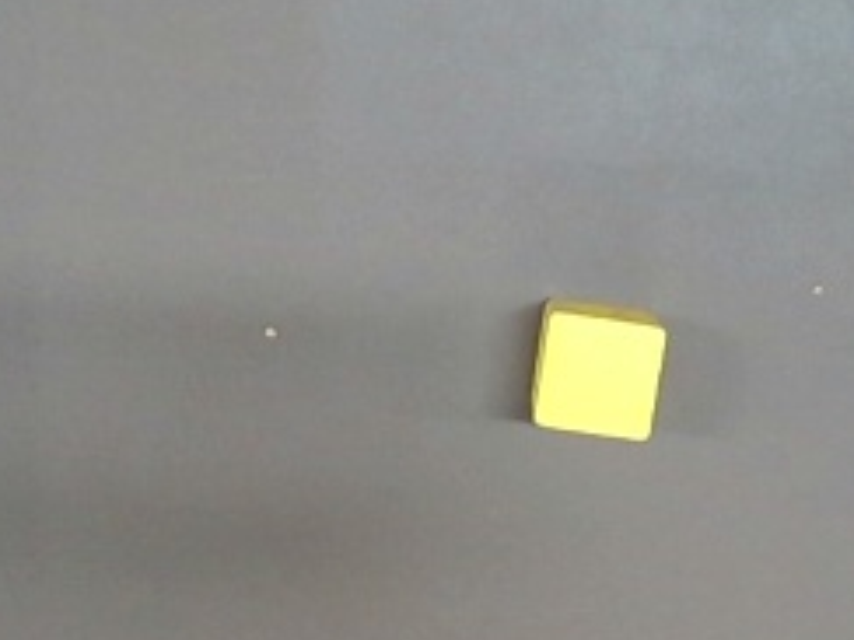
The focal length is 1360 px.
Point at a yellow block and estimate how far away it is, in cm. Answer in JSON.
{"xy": [600, 365], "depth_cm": 57.3}
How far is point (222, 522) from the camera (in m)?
0.64
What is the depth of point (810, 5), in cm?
58.5
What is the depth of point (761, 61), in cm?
59.1
